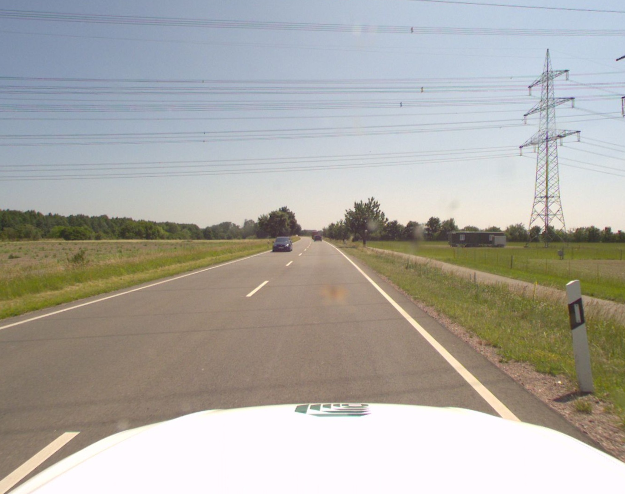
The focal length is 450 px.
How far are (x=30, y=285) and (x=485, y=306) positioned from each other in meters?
11.8

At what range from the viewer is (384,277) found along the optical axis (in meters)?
16.5

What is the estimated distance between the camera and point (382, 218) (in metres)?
57.3

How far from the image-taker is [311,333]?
7117 millimetres

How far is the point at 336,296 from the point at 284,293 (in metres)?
1.60

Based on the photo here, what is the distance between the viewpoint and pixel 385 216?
2305 inches

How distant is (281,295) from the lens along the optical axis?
11938 mm

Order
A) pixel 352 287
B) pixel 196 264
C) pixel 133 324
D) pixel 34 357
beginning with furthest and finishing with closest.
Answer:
pixel 196 264, pixel 352 287, pixel 133 324, pixel 34 357

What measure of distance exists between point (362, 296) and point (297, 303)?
1.92m

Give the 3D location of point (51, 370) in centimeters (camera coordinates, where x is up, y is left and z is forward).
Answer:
(-141, 303, 539)

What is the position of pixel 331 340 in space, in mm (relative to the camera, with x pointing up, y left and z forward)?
(-1340, -289, 6590)

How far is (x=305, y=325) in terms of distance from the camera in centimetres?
767

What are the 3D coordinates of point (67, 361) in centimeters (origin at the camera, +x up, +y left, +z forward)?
(-140, 306, 579)

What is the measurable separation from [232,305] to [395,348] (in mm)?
5022

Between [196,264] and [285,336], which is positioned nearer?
[285,336]

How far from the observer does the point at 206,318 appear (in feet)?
28.0

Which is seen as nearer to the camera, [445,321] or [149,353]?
[149,353]

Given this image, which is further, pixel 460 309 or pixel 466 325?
pixel 460 309

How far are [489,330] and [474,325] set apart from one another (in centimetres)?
28

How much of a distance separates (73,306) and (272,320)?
203 inches

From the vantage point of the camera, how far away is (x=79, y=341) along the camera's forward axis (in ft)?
22.7

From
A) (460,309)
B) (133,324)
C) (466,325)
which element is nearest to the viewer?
(466,325)

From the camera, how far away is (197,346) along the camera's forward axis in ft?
21.1
